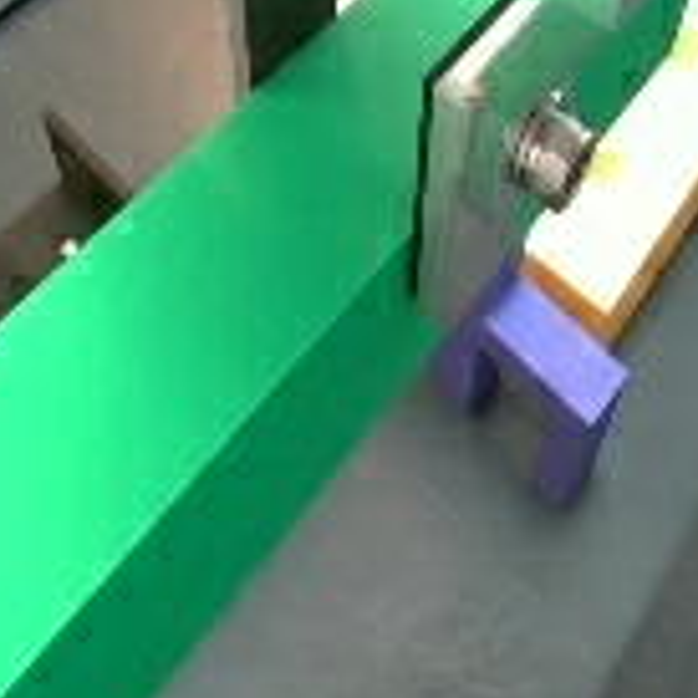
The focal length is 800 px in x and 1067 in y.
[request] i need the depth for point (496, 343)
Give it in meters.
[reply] Point (496, 343) has a depth from the camera of 0.386 meters.
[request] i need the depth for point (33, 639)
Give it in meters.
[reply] Point (33, 639) has a depth from the camera of 0.094 meters.
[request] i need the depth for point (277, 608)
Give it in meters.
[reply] Point (277, 608) has a depth from the camera of 0.390 meters.
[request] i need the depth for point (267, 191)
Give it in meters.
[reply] Point (267, 191) has a depth from the camera of 0.129 meters.
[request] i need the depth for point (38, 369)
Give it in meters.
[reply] Point (38, 369) has a depth from the camera of 0.111 meters.
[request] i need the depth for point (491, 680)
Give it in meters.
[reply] Point (491, 680) has a depth from the camera of 0.375 meters.
